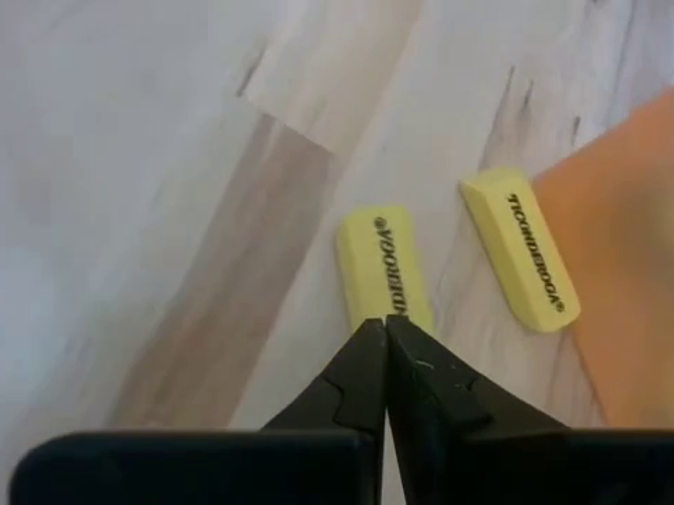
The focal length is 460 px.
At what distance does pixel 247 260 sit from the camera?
126 millimetres

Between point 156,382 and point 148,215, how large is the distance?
1.66 inches

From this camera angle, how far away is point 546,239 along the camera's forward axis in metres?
0.154

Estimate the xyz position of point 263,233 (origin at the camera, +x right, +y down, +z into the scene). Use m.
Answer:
(-0.021, -0.005, 0.128)

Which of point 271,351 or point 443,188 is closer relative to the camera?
point 271,351

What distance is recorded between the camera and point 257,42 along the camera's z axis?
14.0 cm

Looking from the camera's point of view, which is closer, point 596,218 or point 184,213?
point 184,213

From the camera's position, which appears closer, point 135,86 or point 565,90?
point 135,86

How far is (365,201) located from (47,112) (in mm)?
88

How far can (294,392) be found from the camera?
0.123 m

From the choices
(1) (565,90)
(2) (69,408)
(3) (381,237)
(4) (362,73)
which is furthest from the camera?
(1) (565,90)

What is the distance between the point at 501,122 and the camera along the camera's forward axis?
0.562 ft

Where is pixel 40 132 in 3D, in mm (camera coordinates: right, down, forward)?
(-73, -29, 112)

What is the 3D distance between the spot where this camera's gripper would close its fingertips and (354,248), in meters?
0.029

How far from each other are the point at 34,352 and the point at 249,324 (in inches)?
1.93

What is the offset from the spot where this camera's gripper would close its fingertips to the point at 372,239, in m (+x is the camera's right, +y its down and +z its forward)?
(-0.002, -0.024, 0.021)

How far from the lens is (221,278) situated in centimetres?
12.2

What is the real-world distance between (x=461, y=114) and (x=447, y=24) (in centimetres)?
3.6

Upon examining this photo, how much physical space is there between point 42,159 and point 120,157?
17 millimetres

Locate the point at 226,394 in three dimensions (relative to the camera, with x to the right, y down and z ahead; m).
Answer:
(-0.028, 0.037, 0.117)

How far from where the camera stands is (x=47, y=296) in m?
0.106

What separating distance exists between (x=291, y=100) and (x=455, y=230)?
6.8 centimetres

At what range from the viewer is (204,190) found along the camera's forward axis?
125 millimetres

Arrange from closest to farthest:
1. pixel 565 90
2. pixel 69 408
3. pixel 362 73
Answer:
1. pixel 69 408
2. pixel 362 73
3. pixel 565 90

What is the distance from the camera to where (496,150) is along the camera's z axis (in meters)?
0.167

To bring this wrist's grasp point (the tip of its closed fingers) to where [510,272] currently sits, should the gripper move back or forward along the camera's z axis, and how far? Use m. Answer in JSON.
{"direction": "forward", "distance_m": 0.041}

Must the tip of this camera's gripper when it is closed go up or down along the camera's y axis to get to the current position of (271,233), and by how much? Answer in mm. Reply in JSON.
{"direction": "up", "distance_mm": 26}
